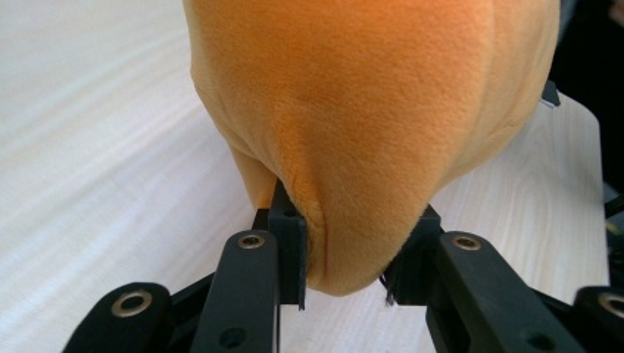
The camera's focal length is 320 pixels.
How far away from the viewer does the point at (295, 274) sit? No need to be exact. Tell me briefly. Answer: Somewhere near 8 centimetres.
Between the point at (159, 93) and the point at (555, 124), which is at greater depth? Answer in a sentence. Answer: I think the point at (555, 124).
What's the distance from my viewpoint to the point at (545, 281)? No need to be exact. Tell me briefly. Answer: 20 centimetres.
